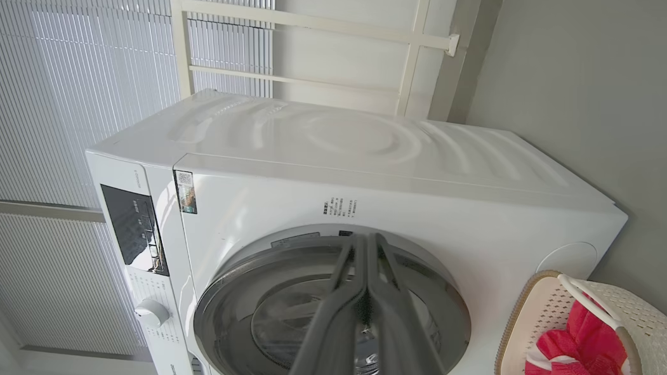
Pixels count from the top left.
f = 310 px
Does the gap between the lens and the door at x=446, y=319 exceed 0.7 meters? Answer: no
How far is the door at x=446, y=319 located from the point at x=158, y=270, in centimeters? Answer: roughly 48.0 centimeters
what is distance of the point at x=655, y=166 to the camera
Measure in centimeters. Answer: Roughly 40.8 centimeters.
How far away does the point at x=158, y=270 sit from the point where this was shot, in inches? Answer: Maybe 21.0 inches.
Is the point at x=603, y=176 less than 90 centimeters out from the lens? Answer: yes
